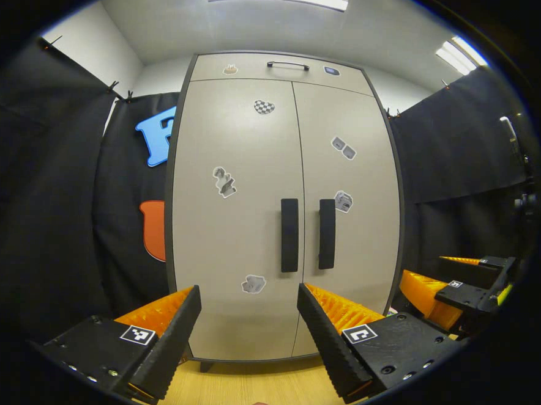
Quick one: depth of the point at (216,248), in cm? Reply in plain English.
The point at (216,248) sits 32.9 cm from the camera.
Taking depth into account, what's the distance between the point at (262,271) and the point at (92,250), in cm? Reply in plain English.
distance from the point at (262,271) to the point at (92,250) is roughly 77.5 cm
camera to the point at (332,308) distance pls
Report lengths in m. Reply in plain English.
The camera sees the point at (332,308) at a depth of 0.102 m.
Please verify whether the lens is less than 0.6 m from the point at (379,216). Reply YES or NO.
YES
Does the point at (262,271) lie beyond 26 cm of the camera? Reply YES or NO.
YES
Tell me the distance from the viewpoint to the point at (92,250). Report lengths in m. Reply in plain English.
The camera is separated from the point at (92,250) by 0.549 m.
